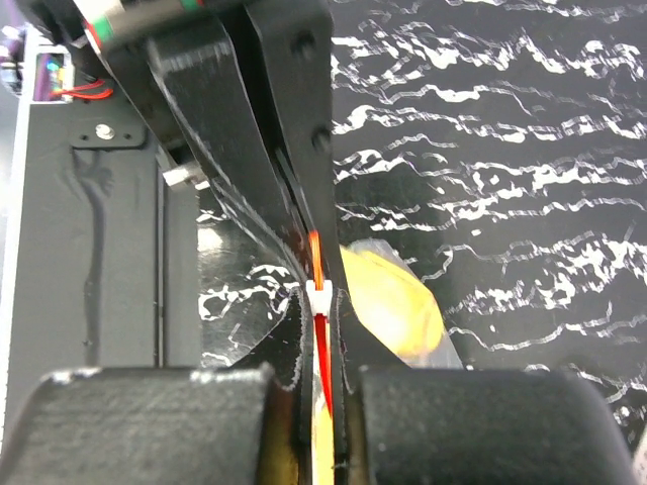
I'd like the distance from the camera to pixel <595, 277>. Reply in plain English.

Pixel <595, 277> sits 436 millimetres from the camera.

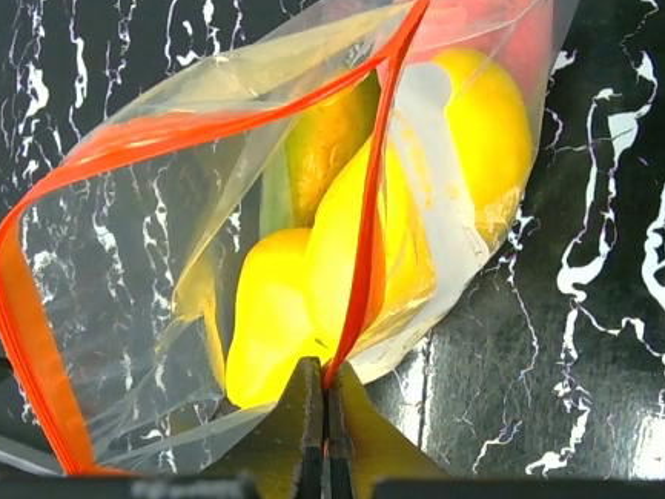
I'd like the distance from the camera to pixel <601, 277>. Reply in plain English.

Pixel <601, 277> sits 304 millimetres from the camera.

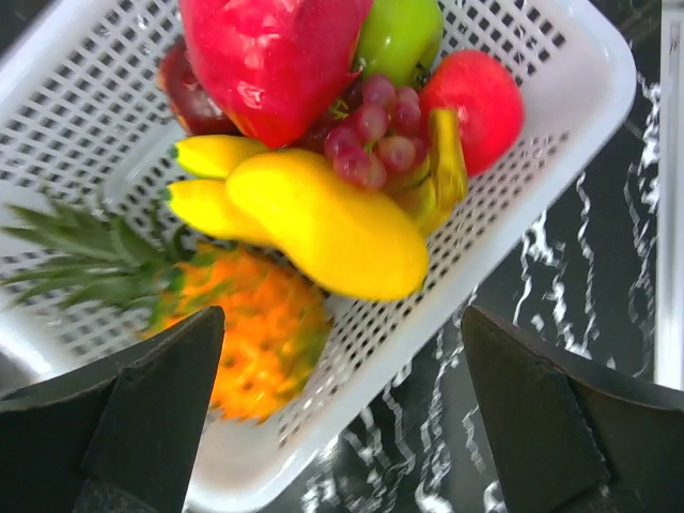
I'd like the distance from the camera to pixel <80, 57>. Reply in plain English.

Pixel <80, 57> sits 235 millimetres from the camera.

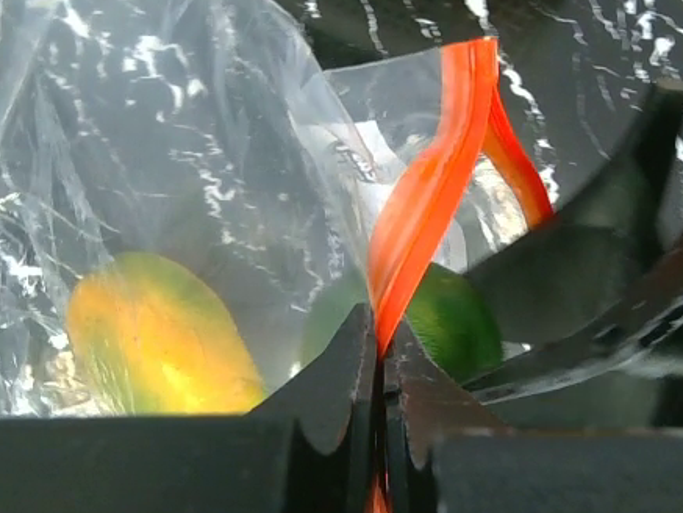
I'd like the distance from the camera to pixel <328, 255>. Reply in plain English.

Pixel <328, 255> sits 343 millimetres from the camera.

